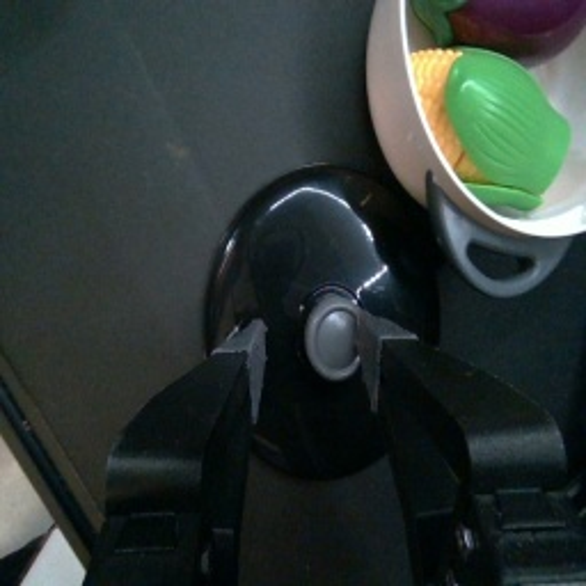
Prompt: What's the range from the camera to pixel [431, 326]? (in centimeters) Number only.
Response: 18

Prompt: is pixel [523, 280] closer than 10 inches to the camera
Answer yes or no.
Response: yes

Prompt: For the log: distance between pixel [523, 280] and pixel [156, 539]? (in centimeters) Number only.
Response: 15

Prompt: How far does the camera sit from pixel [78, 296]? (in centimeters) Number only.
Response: 17

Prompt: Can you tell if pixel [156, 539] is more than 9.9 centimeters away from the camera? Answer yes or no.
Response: no

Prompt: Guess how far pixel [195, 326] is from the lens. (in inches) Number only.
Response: 7

